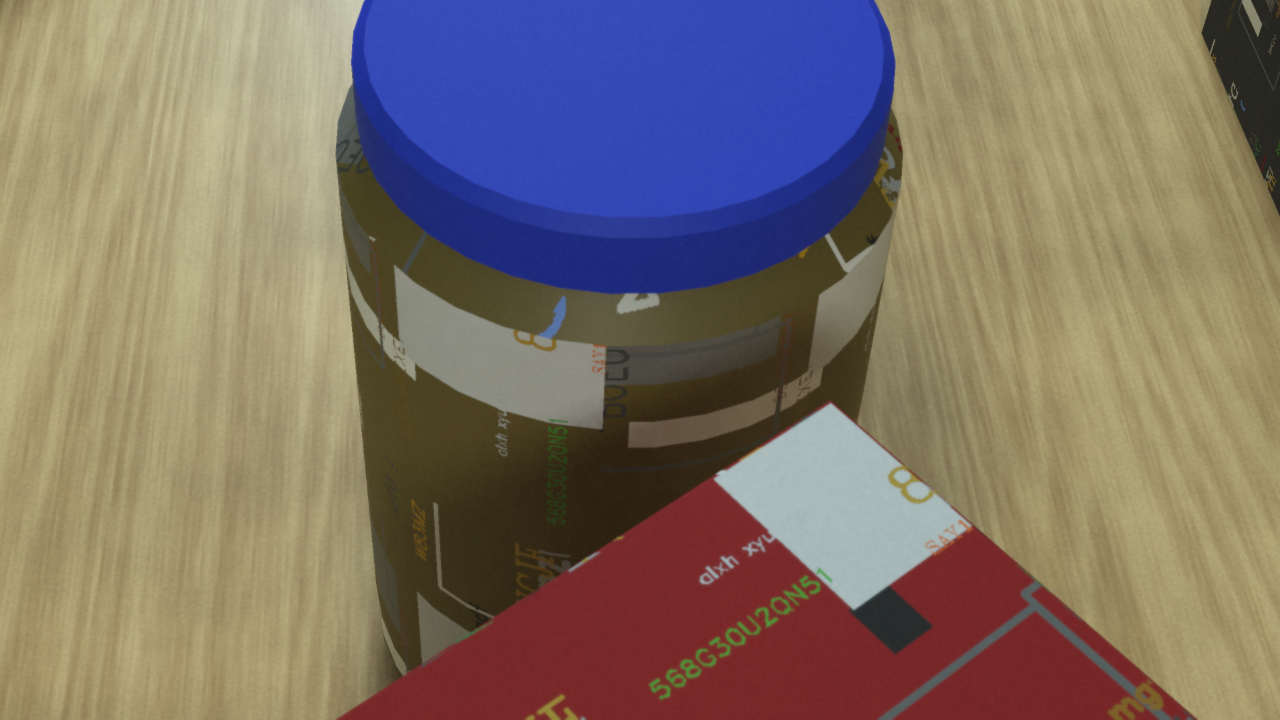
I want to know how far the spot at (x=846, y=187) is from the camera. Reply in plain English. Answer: Relative to the camera, the spot at (x=846, y=187) sits at a depth of 296 millimeters.
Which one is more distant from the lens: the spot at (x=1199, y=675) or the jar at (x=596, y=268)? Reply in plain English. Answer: Of the spot at (x=1199, y=675) and the jar at (x=596, y=268), the one with the larger depth is the spot at (x=1199, y=675).
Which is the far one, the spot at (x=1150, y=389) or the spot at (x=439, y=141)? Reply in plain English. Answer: Between the spot at (x=439, y=141) and the spot at (x=1150, y=389), the one that lies farther from the camera is the spot at (x=1150, y=389).
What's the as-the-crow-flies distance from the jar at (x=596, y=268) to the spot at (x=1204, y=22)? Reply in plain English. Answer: Straight-line distance, the jar at (x=596, y=268) to the spot at (x=1204, y=22): 315 millimeters.
